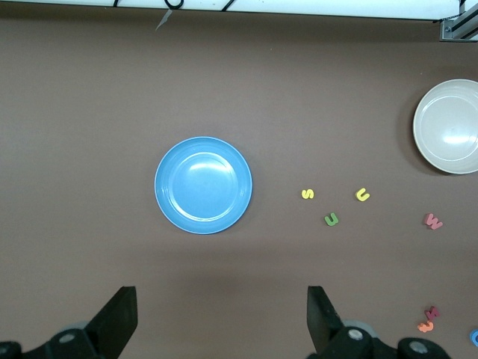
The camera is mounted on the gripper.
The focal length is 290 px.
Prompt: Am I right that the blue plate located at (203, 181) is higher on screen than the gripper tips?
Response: yes

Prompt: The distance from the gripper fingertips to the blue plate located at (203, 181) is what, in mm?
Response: ~449 mm

